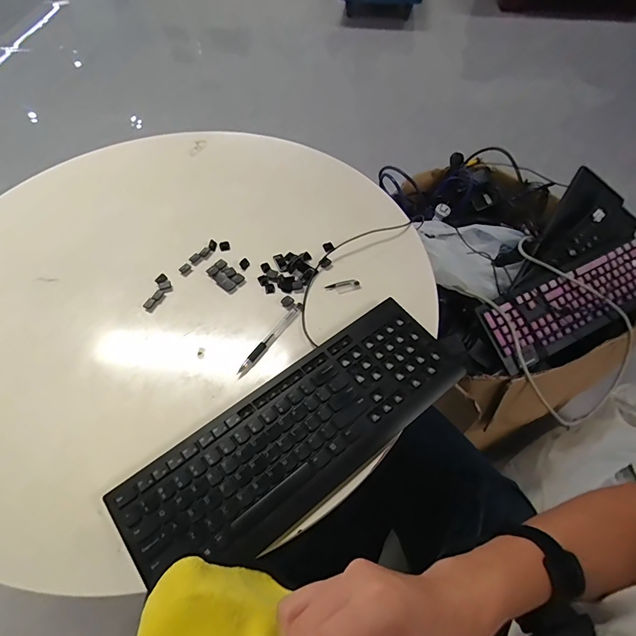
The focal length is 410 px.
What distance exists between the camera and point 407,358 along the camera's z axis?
532 millimetres

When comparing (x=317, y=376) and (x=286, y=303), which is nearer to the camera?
(x=317, y=376)

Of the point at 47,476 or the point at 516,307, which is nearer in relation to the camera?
the point at 47,476

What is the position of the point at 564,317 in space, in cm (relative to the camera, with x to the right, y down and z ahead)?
(49.9, -0.1, 83.0)

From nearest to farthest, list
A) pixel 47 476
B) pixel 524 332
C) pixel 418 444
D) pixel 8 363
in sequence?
pixel 47 476 → pixel 8 363 → pixel 418 444 → pixel 524 332

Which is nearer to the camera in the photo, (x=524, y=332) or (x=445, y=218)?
(x=524, y=332)

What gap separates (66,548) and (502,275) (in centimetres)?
91.5

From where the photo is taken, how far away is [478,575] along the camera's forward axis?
30.8 centimetres

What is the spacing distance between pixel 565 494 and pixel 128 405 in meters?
0.912

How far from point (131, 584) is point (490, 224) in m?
0.980

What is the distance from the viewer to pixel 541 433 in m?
1.105

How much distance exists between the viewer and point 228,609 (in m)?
0.297

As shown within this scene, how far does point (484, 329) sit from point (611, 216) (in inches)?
19.93

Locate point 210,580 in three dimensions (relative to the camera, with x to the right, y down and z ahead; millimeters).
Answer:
(-84, 204, 318)

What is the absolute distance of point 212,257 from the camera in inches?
25.24

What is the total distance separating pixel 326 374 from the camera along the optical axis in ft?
1.677

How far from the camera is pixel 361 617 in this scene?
0.798 feet

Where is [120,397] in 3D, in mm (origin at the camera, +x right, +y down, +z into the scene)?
(-247, 100, 511)

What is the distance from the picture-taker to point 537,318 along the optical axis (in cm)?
81.5

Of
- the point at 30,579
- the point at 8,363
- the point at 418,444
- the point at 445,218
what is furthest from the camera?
the point at 445,218

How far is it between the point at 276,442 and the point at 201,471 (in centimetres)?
8.5

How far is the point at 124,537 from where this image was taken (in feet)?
1.352

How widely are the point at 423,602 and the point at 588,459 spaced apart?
2.666 ft
